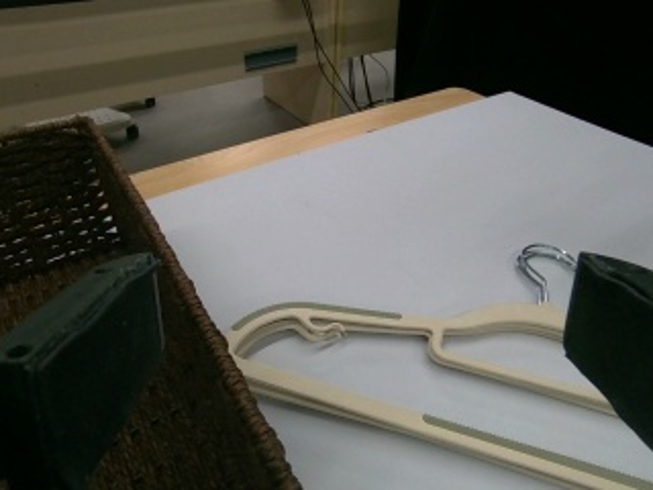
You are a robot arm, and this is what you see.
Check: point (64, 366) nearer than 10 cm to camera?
yes
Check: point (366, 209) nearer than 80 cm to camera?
yes
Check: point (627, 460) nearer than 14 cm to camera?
no
